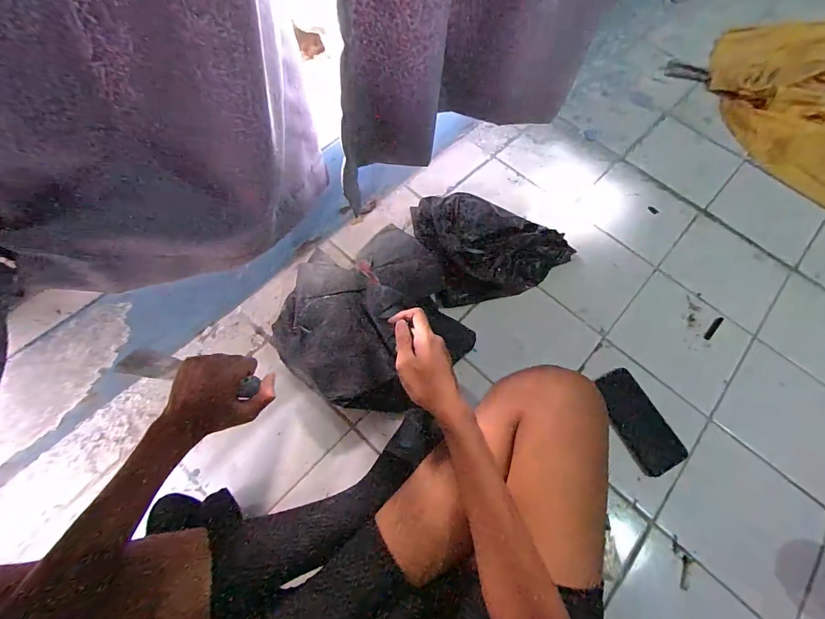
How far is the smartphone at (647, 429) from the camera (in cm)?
62.9
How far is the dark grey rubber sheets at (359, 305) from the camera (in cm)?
66.2
